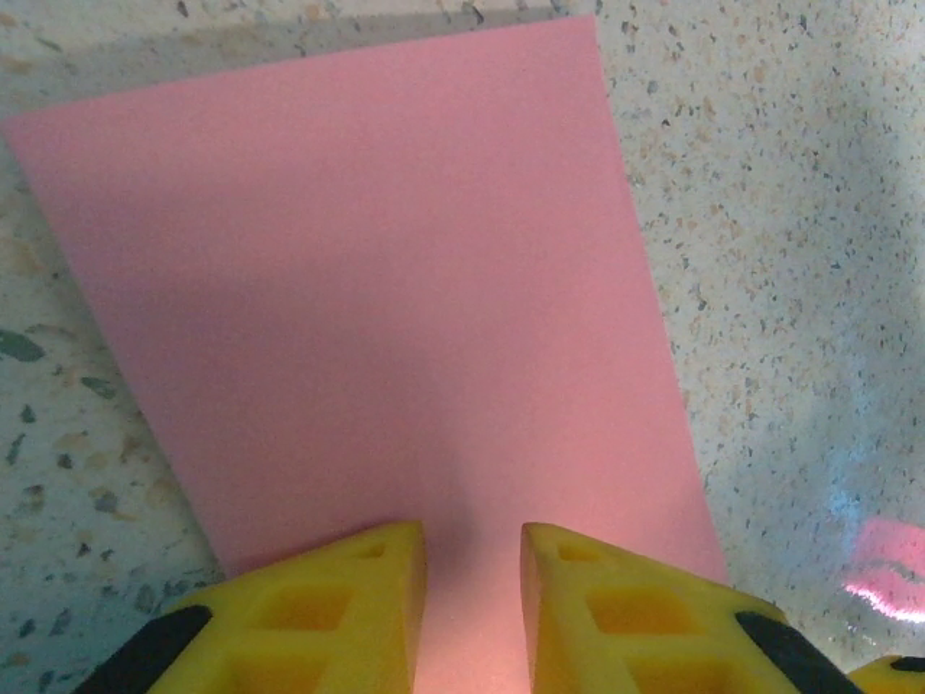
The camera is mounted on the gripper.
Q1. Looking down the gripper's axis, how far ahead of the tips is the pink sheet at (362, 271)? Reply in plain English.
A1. 1.5 centimetres from the fingertips.

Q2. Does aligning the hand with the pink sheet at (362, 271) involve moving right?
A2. no

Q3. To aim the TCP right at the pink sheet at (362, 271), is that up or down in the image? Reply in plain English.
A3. Needs to go up.

